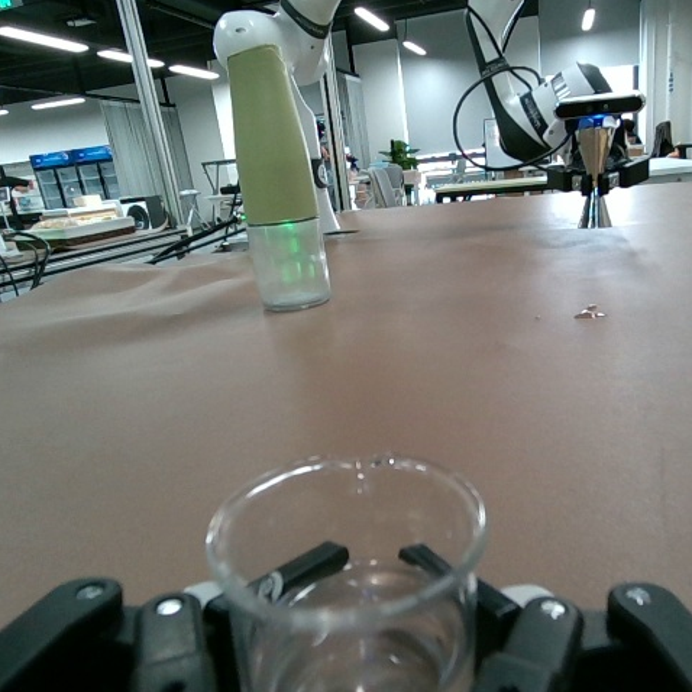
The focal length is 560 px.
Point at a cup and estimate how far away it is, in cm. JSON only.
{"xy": [375, 623], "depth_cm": 11.0}
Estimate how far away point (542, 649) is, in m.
0.100
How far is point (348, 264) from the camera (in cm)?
77.6
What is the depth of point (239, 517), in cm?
19.9
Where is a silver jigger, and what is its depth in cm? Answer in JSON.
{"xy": [594, 138], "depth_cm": 71.4}
